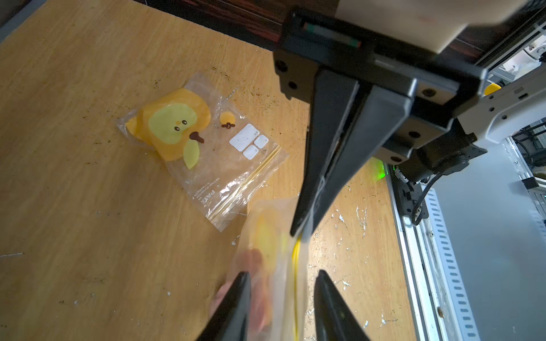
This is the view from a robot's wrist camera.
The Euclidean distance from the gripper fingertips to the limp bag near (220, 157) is 26 cm.
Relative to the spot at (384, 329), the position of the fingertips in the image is higher.
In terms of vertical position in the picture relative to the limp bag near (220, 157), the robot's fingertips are further down.
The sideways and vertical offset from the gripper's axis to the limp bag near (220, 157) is 10 cm left and 4 cm down.
